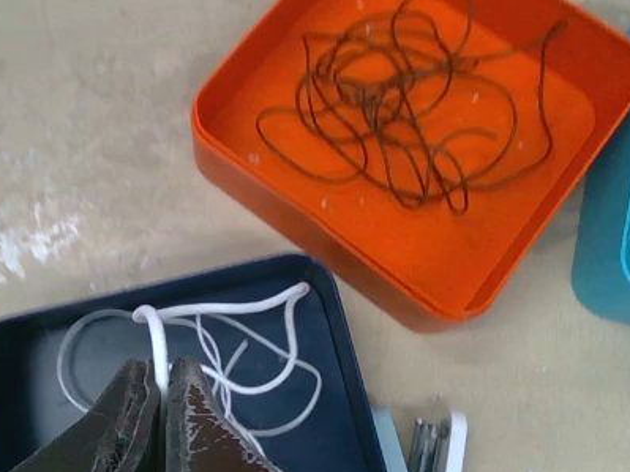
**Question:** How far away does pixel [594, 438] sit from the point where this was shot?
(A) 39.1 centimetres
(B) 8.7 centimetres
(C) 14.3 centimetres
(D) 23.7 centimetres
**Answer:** A

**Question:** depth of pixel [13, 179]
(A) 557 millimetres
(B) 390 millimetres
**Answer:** B

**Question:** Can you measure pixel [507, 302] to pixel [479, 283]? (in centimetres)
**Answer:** 1.9 centimetres

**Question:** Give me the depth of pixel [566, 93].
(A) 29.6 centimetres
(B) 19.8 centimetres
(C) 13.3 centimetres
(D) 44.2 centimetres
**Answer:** D

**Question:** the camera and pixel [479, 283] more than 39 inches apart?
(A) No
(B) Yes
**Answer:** A

